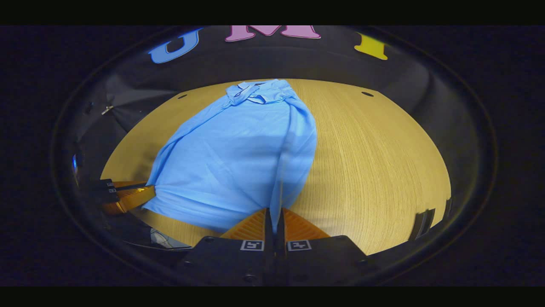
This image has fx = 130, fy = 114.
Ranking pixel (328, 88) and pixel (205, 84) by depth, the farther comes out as pixel (205, 84).
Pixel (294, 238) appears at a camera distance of 0.08 meters.
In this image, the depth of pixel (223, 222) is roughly 0.14 meters.
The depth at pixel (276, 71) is 0.47 meters.
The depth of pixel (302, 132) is 0.23 meters.
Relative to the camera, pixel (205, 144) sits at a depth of 0.23 meters.
